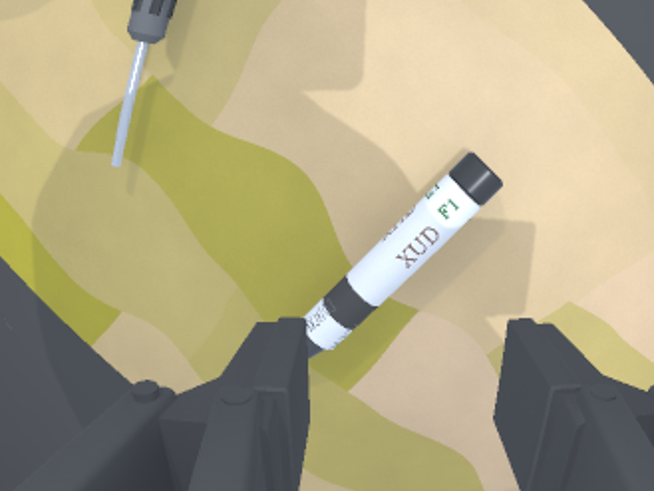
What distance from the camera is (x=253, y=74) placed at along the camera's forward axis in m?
0.163

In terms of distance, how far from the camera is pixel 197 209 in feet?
0.590

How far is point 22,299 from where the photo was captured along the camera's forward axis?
0.675 feet

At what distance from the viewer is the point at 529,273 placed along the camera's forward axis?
0.171m

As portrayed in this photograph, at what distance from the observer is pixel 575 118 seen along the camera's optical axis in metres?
0.152

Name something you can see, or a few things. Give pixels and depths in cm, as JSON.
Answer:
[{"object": "marker", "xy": [400, 253], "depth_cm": 15.9}]

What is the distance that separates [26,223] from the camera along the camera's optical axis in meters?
0.192

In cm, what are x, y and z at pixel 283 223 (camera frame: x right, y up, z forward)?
(-1.6, 0.8, 17.7)

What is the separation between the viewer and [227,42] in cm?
16.0

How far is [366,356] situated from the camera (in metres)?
0.189

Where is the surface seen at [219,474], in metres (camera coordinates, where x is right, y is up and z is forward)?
(-0.013, -0.027, 0.054)
